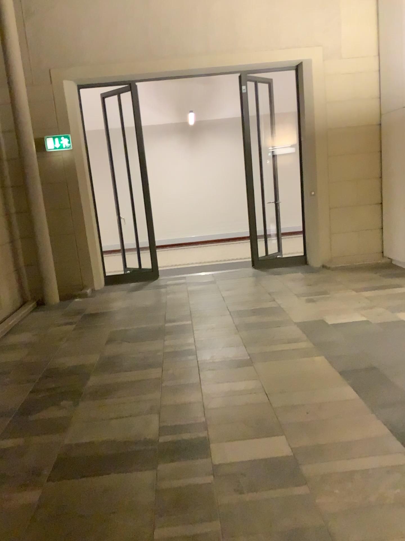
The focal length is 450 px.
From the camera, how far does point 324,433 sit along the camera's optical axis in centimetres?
264

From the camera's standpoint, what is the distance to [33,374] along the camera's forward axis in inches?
154

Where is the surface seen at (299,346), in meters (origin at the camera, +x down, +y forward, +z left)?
(0.73, 4.01, -0.88)

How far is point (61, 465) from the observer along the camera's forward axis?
2561 mm

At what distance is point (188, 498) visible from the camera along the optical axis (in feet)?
7.19

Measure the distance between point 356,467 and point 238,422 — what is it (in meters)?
0.78

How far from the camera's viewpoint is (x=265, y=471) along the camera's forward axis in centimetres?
234

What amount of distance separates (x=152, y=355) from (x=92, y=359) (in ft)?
1.78

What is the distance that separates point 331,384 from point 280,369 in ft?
1.48

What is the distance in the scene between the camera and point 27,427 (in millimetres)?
3021

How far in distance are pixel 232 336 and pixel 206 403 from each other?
1326 millimetres

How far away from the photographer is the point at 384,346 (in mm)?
3799

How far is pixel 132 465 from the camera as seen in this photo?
98.6 inches

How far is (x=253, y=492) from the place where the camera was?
7.19ft

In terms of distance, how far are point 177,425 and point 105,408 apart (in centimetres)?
60

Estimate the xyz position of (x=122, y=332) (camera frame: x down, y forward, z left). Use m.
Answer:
(0.71, 4.77, 0.84)

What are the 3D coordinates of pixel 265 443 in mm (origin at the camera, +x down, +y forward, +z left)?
(1035, 2592, -371)
